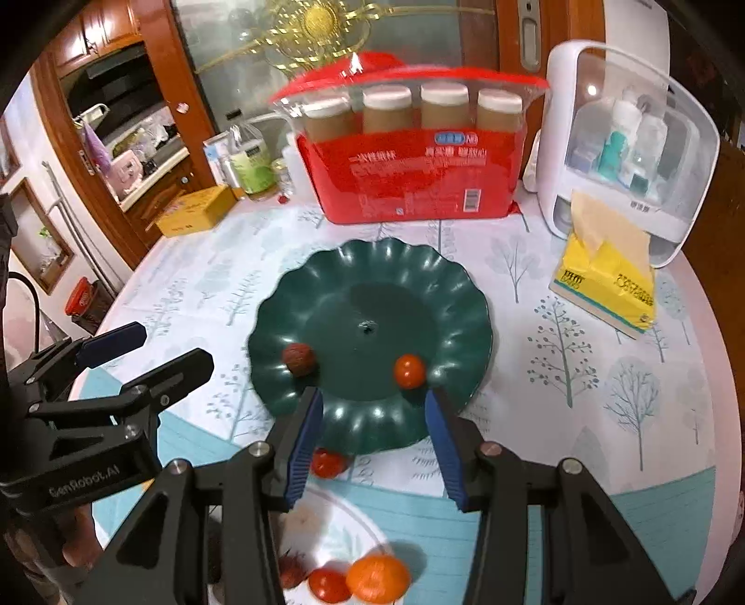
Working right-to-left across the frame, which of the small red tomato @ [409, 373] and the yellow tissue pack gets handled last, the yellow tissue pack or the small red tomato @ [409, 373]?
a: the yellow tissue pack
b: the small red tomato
b
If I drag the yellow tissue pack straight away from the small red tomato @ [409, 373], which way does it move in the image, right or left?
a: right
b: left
a
